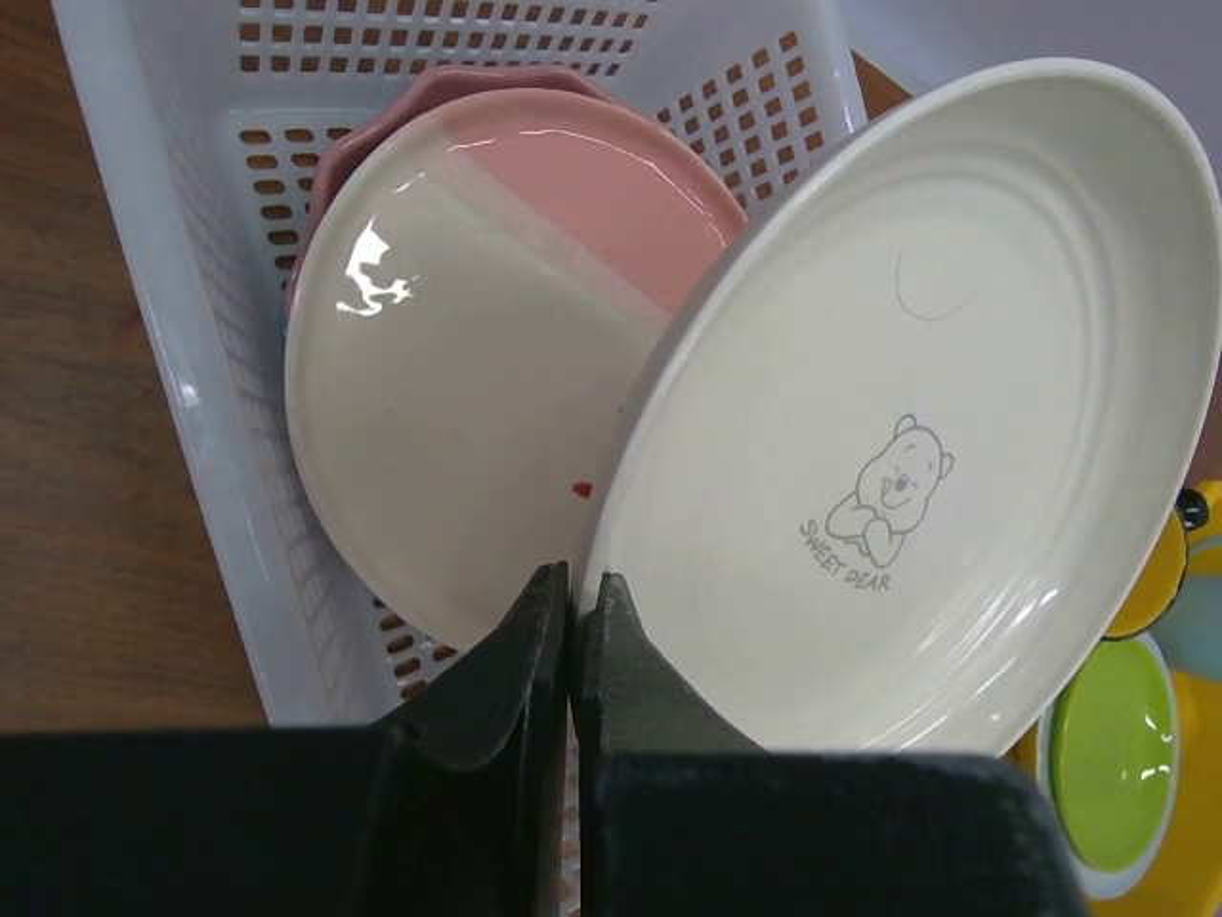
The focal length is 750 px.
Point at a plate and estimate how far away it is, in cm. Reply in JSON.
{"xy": [499, 268], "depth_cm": 25.3}
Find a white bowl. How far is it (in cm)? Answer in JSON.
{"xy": [969, 323], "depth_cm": 17.5}
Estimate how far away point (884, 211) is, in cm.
14.6
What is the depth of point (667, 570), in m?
0.153
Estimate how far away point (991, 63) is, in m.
0.493
